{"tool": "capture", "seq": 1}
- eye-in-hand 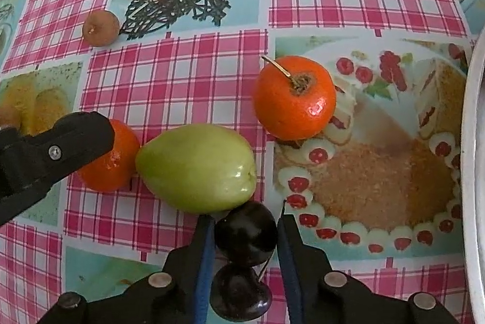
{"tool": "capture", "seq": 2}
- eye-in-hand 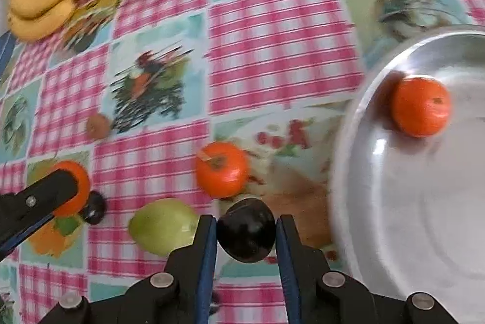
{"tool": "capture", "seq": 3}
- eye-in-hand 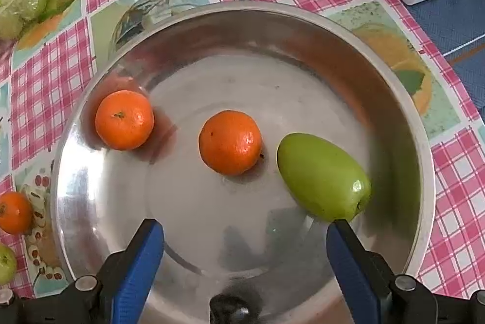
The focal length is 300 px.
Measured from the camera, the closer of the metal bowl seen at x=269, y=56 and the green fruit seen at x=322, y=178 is the green fruit.
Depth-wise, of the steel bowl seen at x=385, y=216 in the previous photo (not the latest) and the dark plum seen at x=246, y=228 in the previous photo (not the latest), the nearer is the dark plum.
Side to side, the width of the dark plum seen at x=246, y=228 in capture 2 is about 2.5 centimetres.
